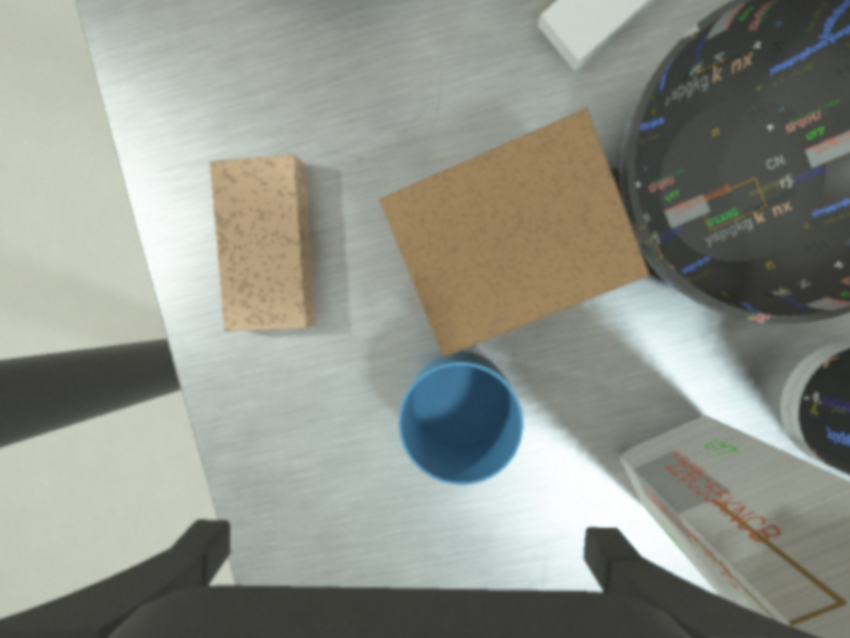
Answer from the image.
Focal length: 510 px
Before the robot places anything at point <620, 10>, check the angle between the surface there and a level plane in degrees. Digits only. 1
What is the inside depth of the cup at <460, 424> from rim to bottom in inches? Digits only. 2.1
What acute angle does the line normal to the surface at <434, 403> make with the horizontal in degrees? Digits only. 90
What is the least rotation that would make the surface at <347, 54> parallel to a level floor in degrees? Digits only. 0
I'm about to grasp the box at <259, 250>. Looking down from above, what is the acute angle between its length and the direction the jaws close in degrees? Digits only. 86
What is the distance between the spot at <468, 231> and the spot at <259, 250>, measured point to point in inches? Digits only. 4.8
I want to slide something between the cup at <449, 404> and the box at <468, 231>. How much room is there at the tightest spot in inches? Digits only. 0.2
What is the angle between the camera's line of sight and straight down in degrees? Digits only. 5
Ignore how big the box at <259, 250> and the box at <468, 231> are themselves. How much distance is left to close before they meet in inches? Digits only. 2.0
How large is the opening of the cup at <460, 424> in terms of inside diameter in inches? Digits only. 2.1
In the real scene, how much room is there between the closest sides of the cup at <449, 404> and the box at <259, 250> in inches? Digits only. 2.5
